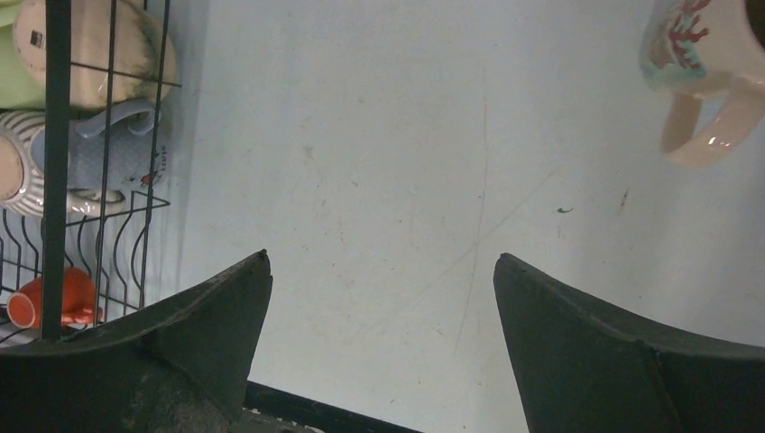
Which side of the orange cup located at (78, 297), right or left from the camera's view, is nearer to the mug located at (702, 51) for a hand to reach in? Right
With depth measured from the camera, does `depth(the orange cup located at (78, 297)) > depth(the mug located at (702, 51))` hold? Yes
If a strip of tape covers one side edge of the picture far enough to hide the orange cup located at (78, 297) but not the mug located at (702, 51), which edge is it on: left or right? Left
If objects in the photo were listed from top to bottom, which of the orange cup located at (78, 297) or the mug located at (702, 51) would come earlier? The mug
